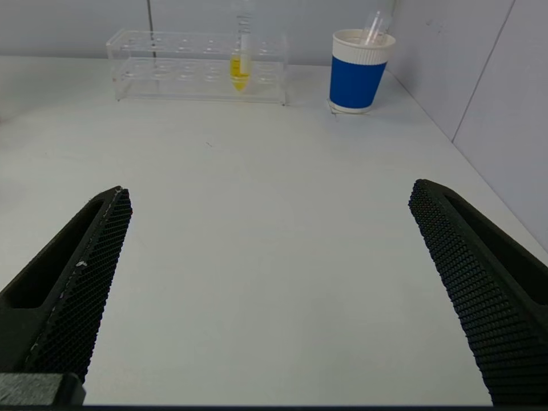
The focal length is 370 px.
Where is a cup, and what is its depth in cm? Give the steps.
Position in the image: (359, 59)
Opposite edges: (359, 113), (364, 30)
Apparent span = √((364 - 359)² + (113 - 30)²) = 83 px
True span ≈ 10.8 cm
Distance = focal length × true span / apparent span = 370 × 10.8 / 83 = 48.1 cm
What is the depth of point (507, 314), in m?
0.08
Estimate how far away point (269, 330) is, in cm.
24.4
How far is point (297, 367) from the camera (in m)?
0.22
